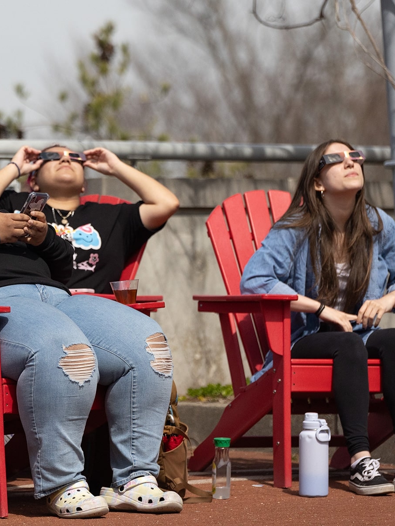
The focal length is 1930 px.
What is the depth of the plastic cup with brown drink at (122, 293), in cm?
763.3
